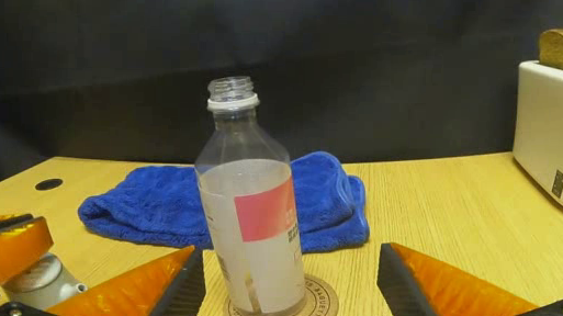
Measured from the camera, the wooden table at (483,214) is 340 mm away.
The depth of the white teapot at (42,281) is 190 mm.
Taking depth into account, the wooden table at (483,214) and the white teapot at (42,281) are 413 mm apart.
